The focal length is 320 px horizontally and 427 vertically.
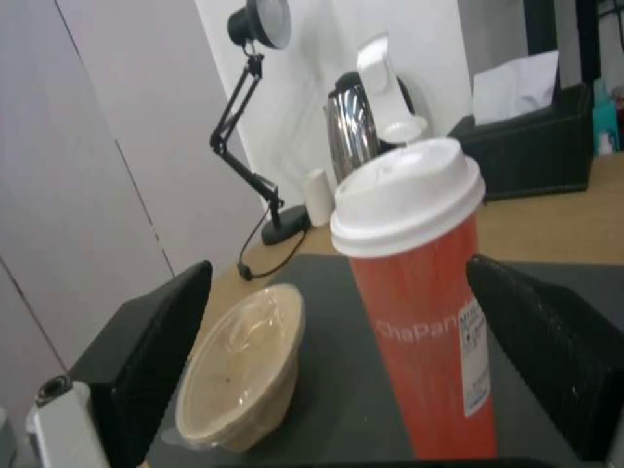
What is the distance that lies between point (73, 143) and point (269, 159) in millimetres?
635

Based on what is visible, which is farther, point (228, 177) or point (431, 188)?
point (228, 177)

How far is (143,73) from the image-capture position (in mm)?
1092

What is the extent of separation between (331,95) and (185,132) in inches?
27.35

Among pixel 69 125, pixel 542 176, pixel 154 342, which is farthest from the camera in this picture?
pixel 69 125

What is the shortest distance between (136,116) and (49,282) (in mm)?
493

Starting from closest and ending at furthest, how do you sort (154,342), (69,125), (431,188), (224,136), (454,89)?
1. (154,342)
2. (431,188)
3. (454,89)
4. (224,136)
5. (69,125)

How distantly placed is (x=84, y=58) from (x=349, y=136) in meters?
0.920

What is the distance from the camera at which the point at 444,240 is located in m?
0.151

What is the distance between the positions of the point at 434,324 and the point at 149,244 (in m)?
1.181

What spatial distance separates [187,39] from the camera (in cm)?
114.4

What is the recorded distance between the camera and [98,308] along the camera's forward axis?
1.087 metres

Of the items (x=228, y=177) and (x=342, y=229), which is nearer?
(x=342, y=229)

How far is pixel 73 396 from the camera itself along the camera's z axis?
2.59 inches

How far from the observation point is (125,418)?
0.237 ft

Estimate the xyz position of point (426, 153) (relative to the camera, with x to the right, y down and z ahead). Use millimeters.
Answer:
(68, -37, 188)

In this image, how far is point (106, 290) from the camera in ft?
3.591

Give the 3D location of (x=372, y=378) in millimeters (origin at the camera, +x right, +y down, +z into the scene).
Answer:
(66, 121, 356)

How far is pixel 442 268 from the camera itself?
157 millimetres

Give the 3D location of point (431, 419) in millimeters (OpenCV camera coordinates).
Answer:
(75, 88, 201)

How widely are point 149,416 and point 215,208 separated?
122.3 centimetres

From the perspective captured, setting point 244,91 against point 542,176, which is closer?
point 542,176

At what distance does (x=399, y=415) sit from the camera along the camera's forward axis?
307 mm
